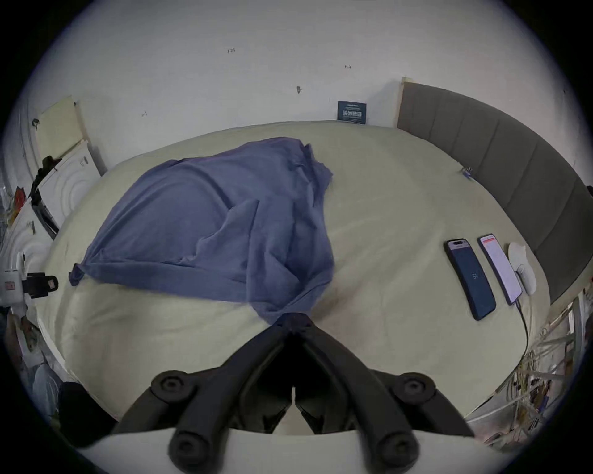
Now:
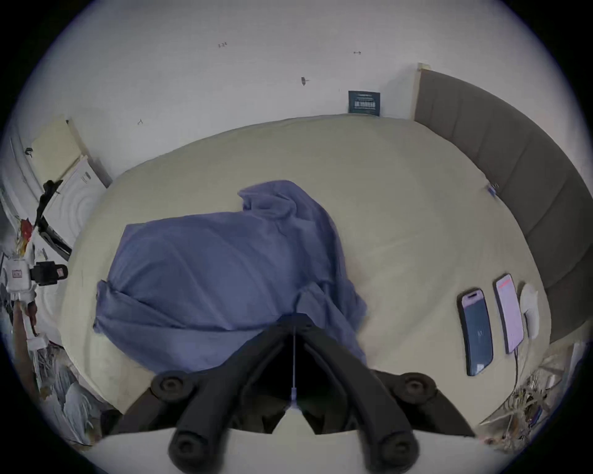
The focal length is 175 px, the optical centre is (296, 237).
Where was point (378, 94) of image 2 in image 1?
[364, 105]
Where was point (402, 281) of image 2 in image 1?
[387, 226]
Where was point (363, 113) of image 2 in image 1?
[350, 121]
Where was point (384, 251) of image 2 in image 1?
[367, 203]
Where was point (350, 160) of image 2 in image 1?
[335, 148]
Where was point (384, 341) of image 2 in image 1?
[378, 275]
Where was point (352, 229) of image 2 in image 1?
[337, 188]
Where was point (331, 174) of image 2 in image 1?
[319, 155]
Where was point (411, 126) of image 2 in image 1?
[393, 131]
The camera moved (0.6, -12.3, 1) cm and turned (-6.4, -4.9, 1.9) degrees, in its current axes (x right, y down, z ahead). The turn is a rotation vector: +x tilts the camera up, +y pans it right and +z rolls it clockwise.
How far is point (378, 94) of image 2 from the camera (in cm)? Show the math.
In image 1: (364, 105)
Lens distortion: too large to triangulate
Depth by eye ≈ 64.7 cm
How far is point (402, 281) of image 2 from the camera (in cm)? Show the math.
In image 1: (387, 226)
Lens distortion: too large to triangulate
Depth by eye ≈ 24.0 cm
